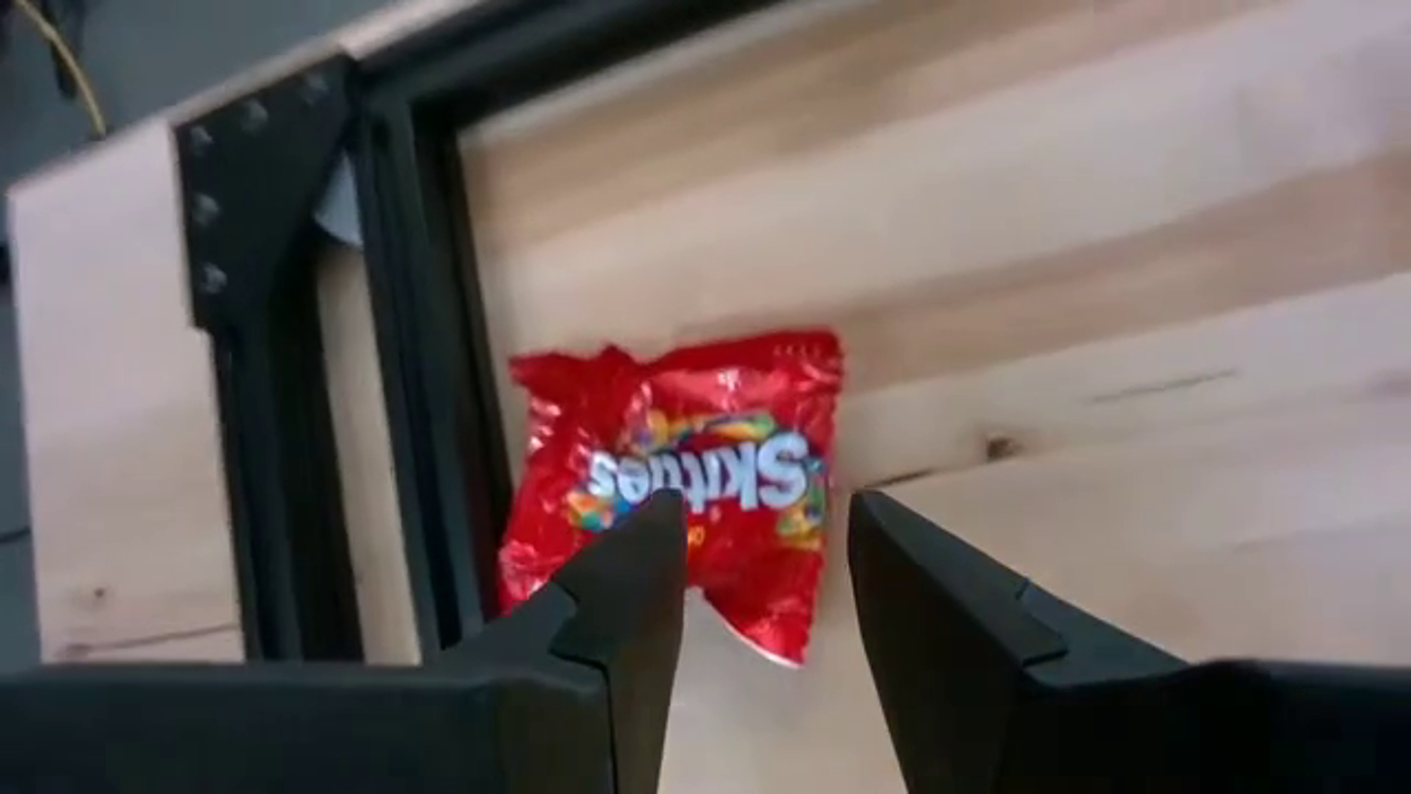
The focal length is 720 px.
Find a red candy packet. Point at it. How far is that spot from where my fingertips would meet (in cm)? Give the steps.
Where the fingertips would meet: pixel (776, 528), depth: about 11.0 cm
Red candy packet: pixel (702, 422), depth: about 15.4 cm
Ahead = object depth - fingertip depth = 15.4 - 11.0 = 4.4 cm
Right of the fingertips: about -1.2 cm
Down from the fingertips: about -1.5 cm
Straight-line distance = sqrt(ahead^2 + right^2 + down^2) = sqrt(4.4^2 + (-1.2)^2 + (-1.5)^2) = 4.8 cm
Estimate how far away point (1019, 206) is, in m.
0.149
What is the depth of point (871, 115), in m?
0.159
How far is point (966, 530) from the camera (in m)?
0.149
